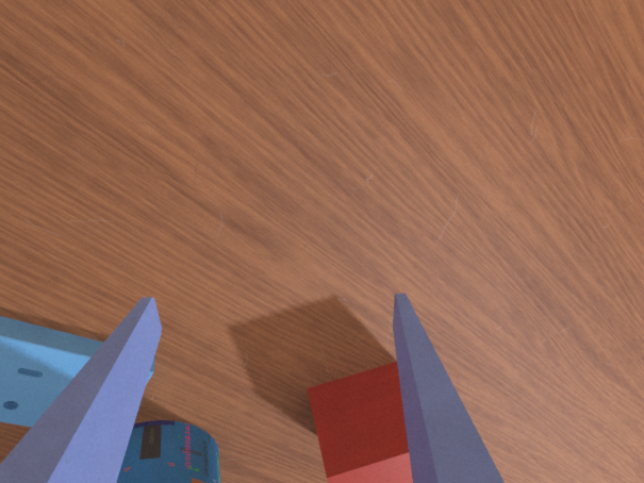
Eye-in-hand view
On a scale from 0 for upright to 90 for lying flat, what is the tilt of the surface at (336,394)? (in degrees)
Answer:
0°.
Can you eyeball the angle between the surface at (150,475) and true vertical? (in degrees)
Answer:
2°.
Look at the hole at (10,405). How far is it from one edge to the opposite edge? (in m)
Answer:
0.006 m.
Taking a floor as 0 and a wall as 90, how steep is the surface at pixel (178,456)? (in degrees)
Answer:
88°.
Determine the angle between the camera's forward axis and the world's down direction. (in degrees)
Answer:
37°.
